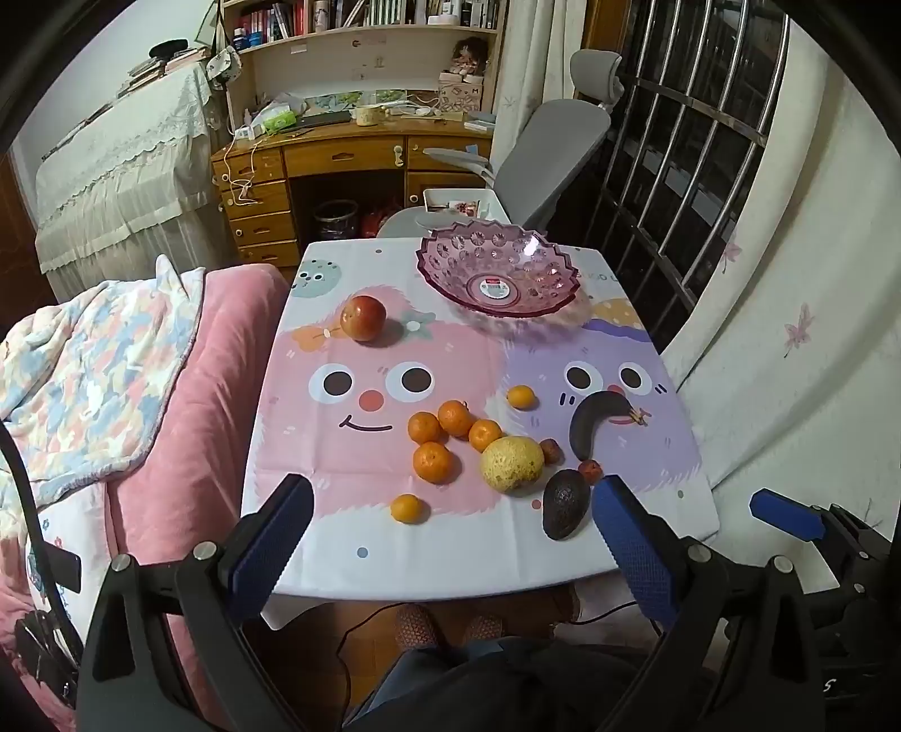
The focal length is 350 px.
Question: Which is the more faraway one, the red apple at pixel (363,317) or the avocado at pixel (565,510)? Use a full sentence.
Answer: Of the red apple at pixel (363,317) and the avocado at pixel (565,510), the one with the larger depth is the red apple.

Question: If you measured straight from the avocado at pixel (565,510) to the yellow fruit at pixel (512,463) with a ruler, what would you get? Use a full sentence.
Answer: A string stretched from the avocado at pixel (565,510) to the yellow fruit at pixel (512,463) would measure 0.085 metres.

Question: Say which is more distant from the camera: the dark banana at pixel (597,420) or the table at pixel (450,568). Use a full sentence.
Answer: Seen from the camera, of the dark banana at pixel (597,420) and the table at pixel (450,568) the further one is the dark banana.

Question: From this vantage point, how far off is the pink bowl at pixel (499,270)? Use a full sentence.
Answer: From the viewpoint of this photo, the pink bowl at pixel (499,270) is 0.646 metres away.

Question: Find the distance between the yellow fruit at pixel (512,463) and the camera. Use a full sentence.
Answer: The camera sees the yellow fruit at pixel (512,463) at a depth of 0.363 metres.

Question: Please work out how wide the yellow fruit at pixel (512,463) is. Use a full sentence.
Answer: From the image, the width of the yellow fruit at pixel (512,463) is estimated at 0.073 metres.

